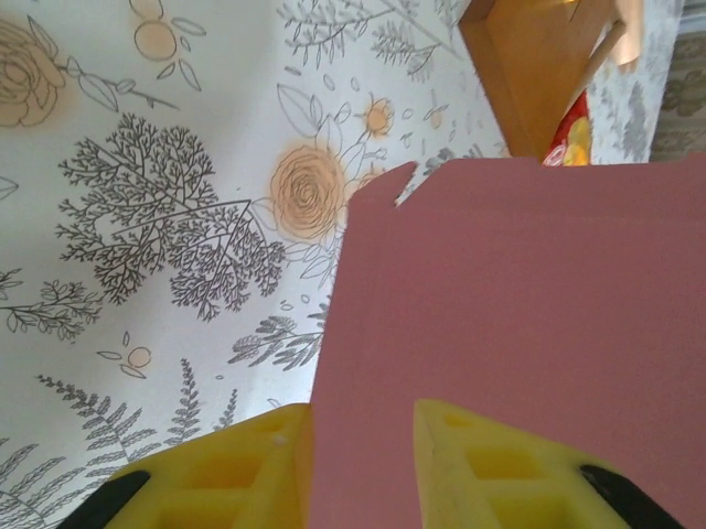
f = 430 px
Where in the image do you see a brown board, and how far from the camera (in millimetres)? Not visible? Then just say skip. (541, 66), 281 mm
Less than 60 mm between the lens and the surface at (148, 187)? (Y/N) N
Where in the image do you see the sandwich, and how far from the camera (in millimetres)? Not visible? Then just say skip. skip
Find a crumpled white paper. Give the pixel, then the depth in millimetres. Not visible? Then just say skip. skip
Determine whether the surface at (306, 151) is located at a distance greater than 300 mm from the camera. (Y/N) N
